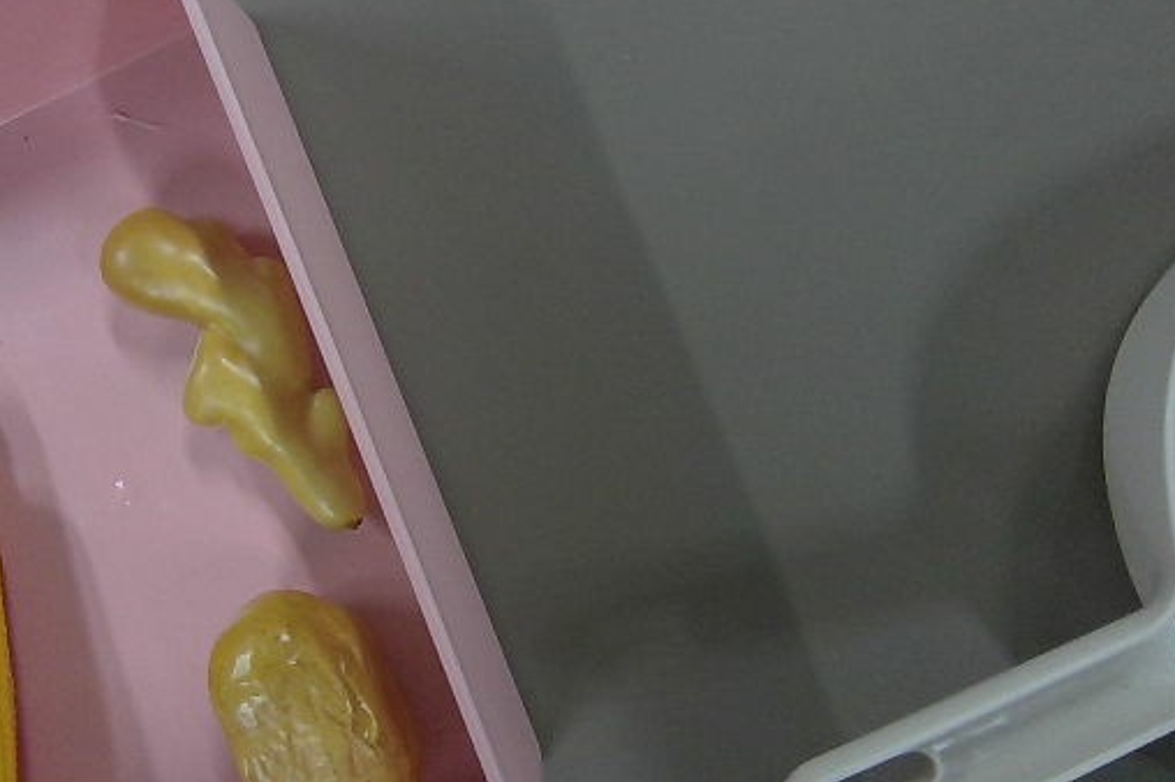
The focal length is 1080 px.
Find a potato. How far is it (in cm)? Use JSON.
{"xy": [308, 704], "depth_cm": 34.3}
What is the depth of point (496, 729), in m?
0.312
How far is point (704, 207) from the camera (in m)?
0.372
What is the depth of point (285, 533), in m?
0.400
